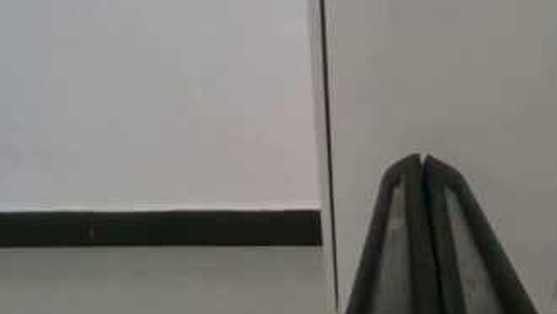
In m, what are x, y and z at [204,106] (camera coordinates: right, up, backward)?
(-0.090, 0.064, -0.745)

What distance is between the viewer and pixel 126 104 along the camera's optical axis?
2.485 feet

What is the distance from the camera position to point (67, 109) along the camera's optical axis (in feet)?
2.540

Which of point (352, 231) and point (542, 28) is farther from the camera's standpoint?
point (352, 231)

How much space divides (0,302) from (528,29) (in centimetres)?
78.3

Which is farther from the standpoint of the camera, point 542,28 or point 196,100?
point 196,100

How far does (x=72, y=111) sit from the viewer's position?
2.542 feet

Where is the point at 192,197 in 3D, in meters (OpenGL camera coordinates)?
(-0.119, -0.060, -0.829)

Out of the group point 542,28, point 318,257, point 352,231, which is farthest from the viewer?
point 318,257

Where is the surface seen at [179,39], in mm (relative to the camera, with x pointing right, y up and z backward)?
(-113, 137, -699)

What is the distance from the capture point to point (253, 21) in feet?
2.211

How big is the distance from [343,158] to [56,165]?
1.698ft

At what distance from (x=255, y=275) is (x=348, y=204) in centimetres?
37.5

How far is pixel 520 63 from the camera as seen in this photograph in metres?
0.389

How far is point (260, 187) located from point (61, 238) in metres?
0.314

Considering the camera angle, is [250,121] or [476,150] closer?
[476,150]

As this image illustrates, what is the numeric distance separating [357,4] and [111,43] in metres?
0.420

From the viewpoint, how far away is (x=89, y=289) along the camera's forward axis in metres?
0.834

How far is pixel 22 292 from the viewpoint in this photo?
84.6cm

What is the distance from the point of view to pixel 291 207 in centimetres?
82.4

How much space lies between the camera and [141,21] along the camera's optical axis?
0.693 metres

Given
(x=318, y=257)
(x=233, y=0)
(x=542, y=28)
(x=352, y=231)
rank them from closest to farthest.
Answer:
(x=542, y=28) → (x=352, y=231) → (x=233, y=0) → (x=318, y=257)

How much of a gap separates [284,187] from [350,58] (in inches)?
16.83
